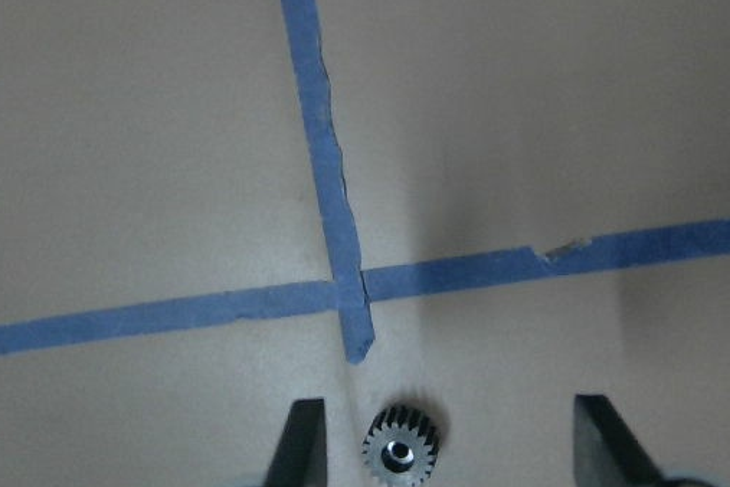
(1) how far r the fingers from the small dark toothed bearing gear @ (400, 443)
Round it.
Solution: 0.05 metres
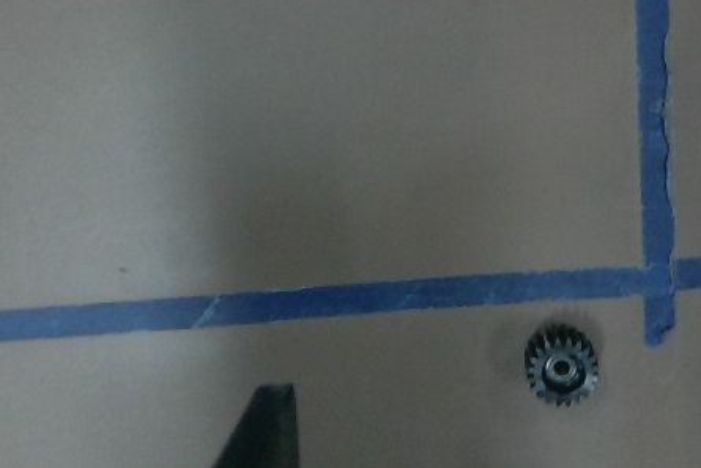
(2) how far r the fingers from the small dark toothed bearing gear @ (560, 360)
Round it.
Solution: 0.07 metres
